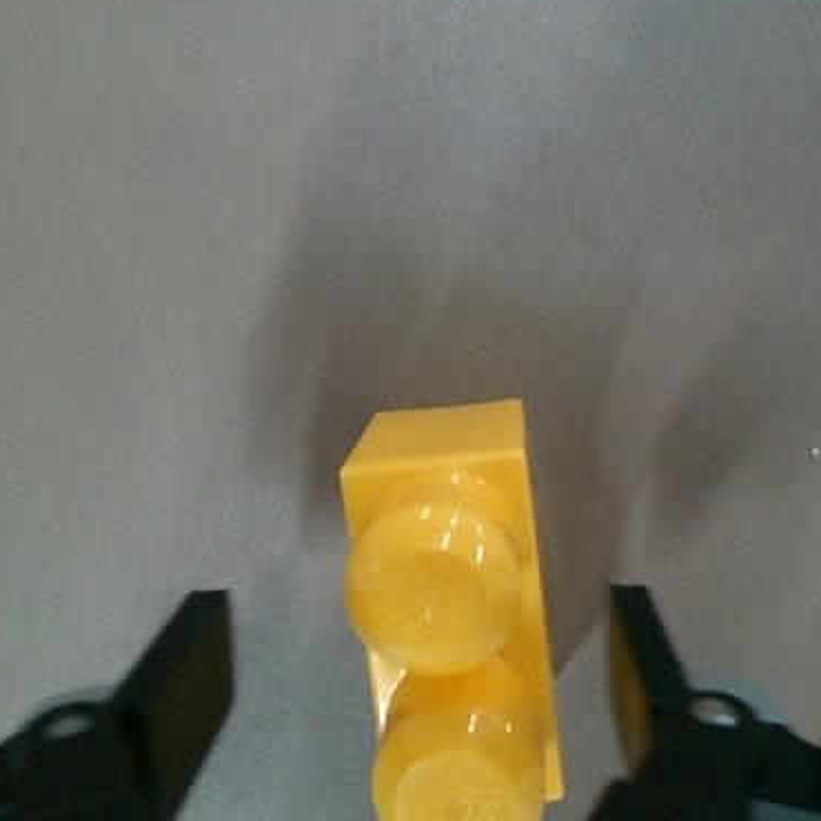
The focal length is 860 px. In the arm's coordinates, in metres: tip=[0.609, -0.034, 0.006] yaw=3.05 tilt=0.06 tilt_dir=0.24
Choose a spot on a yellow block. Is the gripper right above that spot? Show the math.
Yellow block: pixel (436, 487)
Where the gripper would land: (421, 623)
Error right in the image ≈ 0.007 m
Error up in the image ≈ 0.036 m
Image right, in the arm's axes = (cos(yaw), sin(yaw)) = (cos(3.05), sin(3.05)) = (-0.996, 0.091)
Image up, in the arm's axes = (-sin(yaw), cos(yaw)) = (-0.091, -0.996)
Move = error right · image right + error up · image up = 0.007 · (-0.996, 0.091) + 0.036 · (-0.091, -0.996) = (-0.010, -0.035) m
New position = tip + move = (0.609, -0.034) + (-0.010, -0.035) = (0.599, -0.069) m
Length of the move = √((-0.010)² + (-0.035)²) = 0.036 m
Lined up (within 0.02 m)? 0.036 ≥ 0.02, so no
